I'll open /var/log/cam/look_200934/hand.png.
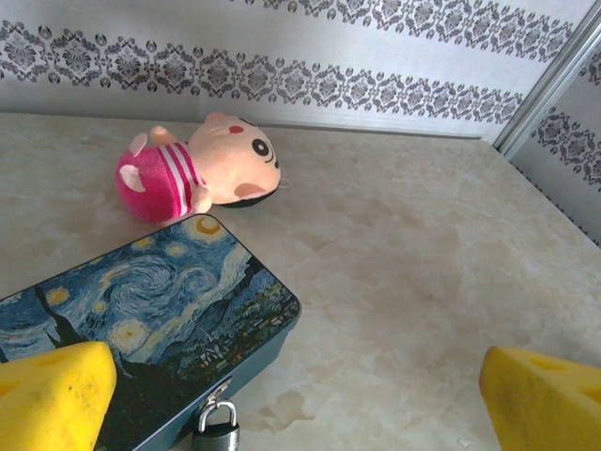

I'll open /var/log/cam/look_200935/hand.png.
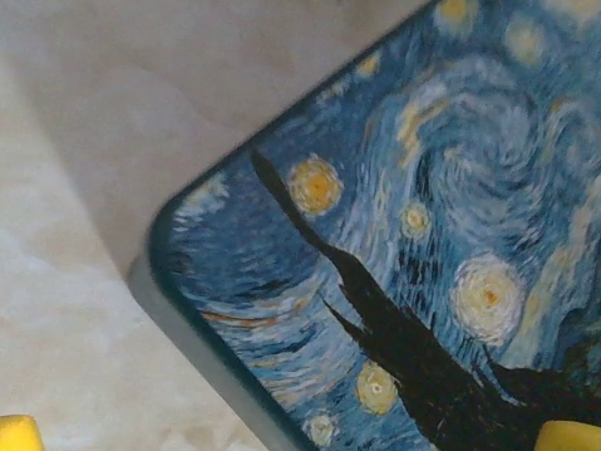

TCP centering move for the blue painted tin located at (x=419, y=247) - right by 0.032 metres; up by 0.023 metres
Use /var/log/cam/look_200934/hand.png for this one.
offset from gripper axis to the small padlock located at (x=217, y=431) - left by 0.054 metres; down by 0.163 metres
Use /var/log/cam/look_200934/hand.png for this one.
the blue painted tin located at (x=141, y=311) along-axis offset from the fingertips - 0.129 metres
